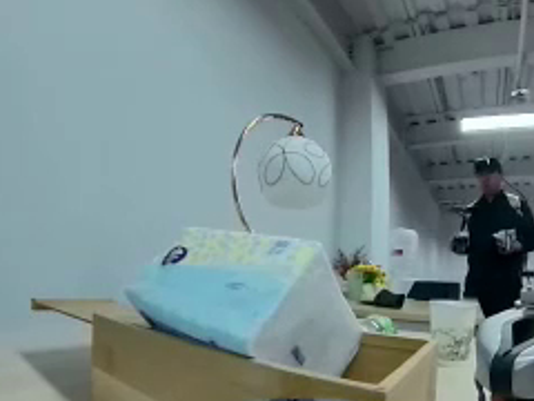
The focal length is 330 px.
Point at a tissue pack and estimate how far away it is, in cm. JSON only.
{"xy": [261, 297], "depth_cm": 17.8}
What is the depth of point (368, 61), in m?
2.60
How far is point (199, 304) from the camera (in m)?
0.19
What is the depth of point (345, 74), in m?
2.69
